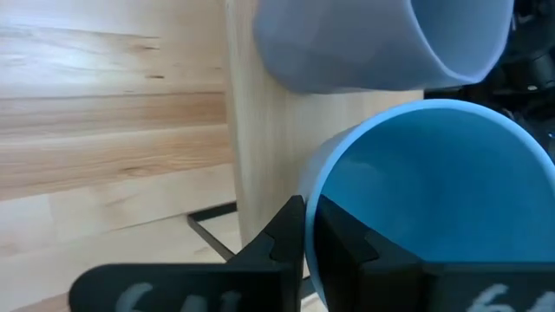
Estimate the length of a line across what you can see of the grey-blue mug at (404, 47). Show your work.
True size: about 11.7 cm
Opposite edges: (257, 47), (505, 47)
Size in pixels = 505 - 257 = 248 px
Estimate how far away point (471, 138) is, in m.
0.108
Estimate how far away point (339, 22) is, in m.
0.105
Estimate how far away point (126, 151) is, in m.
0.257
